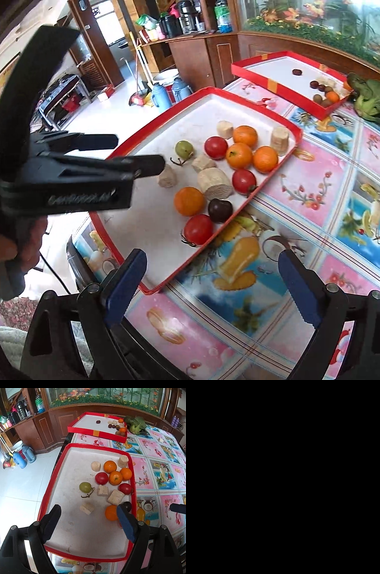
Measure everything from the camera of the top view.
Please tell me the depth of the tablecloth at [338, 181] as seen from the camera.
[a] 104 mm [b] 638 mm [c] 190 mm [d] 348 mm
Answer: c
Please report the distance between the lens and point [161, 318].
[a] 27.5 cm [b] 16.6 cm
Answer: b
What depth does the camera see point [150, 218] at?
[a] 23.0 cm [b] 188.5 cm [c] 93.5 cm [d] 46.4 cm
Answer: a
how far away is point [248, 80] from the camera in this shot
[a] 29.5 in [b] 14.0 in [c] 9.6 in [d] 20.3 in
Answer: b
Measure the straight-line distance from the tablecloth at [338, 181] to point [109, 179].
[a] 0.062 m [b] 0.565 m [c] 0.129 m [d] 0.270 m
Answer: d
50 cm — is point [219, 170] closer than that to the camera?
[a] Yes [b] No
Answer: a
